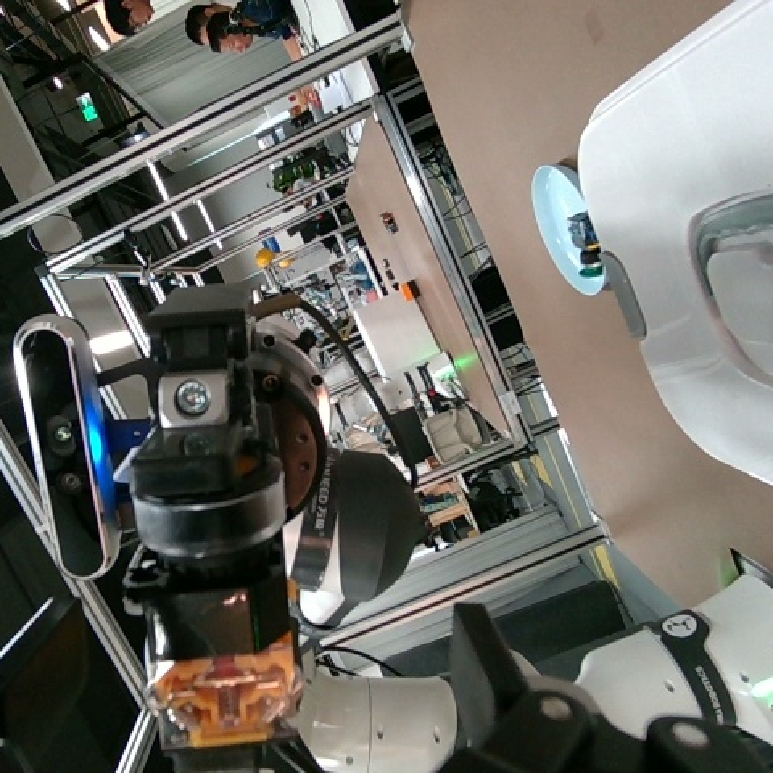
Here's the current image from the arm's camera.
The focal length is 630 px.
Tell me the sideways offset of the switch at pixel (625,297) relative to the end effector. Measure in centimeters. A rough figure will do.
right by 22 centimeters
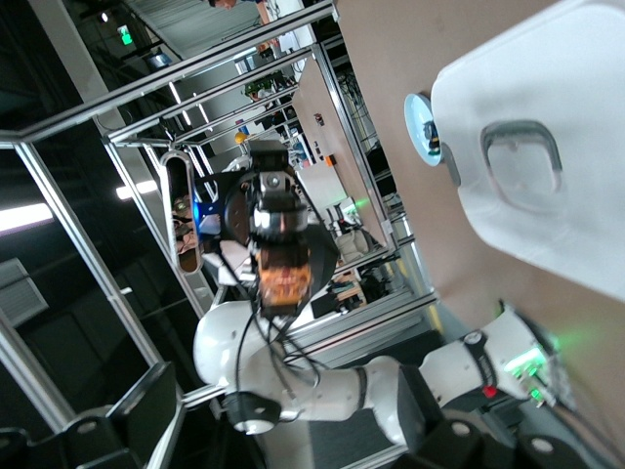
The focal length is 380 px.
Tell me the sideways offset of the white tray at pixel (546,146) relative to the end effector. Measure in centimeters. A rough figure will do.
right by 21 centimeters
